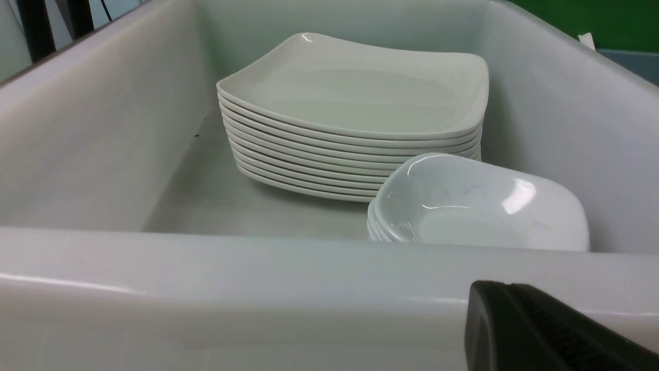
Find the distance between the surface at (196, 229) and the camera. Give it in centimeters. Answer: Maybe 40.4 cm.
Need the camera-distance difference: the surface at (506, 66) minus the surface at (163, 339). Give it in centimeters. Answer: It's 37.0 cm farther away.
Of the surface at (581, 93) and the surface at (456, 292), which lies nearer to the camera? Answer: The surface at (456, 292) is in front.
